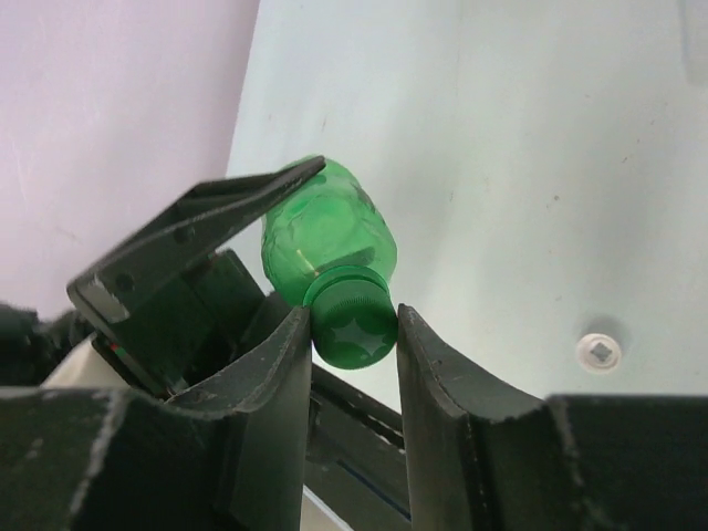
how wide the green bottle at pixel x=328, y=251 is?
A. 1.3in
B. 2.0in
B
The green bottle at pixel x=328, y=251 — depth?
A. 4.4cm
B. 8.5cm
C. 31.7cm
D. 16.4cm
D
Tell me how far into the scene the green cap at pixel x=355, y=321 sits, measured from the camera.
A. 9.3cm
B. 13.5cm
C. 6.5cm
B
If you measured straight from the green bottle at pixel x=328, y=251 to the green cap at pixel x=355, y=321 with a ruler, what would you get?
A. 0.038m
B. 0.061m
A
